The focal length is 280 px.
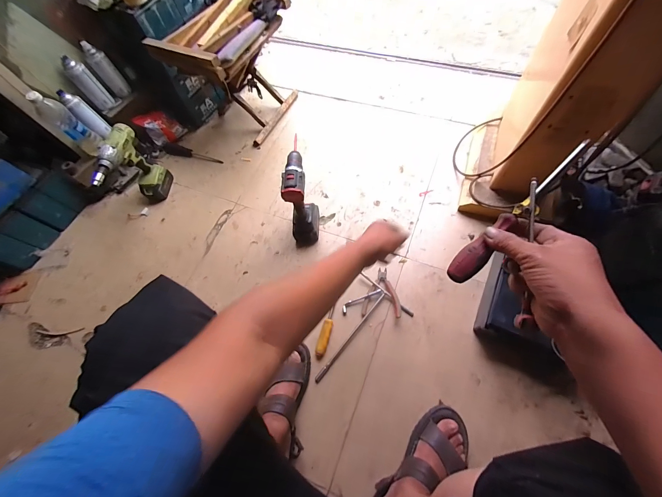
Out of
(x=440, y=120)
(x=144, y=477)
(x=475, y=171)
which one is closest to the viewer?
(x=144, y=477)

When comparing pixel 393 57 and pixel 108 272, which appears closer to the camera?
pixel 108 272

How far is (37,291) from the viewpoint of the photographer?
0.94 m

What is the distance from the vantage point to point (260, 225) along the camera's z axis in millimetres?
942

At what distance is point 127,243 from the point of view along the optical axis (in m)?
0.95

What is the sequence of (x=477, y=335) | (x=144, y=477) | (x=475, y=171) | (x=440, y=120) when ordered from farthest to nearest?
(x=440, y=120) > (x=475, y=171) > (x=477, y=335) > (x=144, y=477)

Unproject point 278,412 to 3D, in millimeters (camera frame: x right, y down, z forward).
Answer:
(-115, 360, 616)

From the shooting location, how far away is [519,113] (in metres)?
0.87

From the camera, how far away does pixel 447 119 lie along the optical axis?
106.3cm

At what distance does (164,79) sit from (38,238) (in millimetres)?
712

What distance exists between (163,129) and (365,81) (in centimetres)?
86.2

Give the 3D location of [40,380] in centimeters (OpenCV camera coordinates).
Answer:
(-91.4, 41.6, 88.5)

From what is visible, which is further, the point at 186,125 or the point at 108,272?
the point at 186,125

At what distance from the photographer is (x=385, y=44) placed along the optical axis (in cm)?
137.2

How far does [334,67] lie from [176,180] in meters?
0.85

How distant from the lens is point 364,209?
3.056 feet

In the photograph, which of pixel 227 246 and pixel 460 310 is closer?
pixel 460 310

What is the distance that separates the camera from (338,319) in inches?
30.84

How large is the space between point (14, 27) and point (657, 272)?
5.801ft

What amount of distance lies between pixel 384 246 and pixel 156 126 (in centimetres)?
110.3

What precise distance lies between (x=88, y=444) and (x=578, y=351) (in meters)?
0.38

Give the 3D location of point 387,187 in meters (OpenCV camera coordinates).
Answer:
(0.194, -0.208, 0.956)

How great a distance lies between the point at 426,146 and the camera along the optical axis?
3.372 ft
